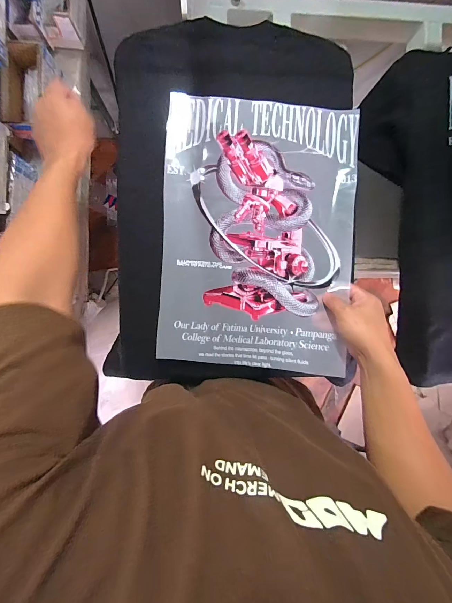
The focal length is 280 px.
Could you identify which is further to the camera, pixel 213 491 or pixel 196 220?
pixel 196 220

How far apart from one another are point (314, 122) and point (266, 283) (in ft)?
0.953

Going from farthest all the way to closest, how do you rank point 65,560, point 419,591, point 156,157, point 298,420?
point 156,157, point 298,420, point 419,591, point 65,560

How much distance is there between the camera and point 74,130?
36.8cm

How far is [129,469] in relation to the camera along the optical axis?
202mm

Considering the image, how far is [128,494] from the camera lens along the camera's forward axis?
0.610ft

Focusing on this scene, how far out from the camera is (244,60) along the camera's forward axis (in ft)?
1.488

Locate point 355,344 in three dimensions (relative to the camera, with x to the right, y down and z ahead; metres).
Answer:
(0.183, 0.057, 0.405)

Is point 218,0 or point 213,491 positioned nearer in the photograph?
point 213,491

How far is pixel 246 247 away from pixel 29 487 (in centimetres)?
39.3

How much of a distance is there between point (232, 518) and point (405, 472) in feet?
0.943

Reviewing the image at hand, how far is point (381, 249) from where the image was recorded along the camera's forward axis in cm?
59.2

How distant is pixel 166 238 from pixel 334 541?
40.6 centimetres

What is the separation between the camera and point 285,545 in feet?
0.624

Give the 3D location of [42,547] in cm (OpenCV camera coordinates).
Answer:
(-9.5, 12.6, 15.1)

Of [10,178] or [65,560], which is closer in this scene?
[65,560]

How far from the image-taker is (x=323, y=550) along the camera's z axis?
19.5cm

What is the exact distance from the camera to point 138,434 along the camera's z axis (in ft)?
0.784

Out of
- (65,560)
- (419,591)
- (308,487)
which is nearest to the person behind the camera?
(65,560)

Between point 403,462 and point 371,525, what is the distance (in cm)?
19.0

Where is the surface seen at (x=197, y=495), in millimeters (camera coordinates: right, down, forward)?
(-20, 131, 201)

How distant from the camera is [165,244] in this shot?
45.4 cm

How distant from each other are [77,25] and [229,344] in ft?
2.228
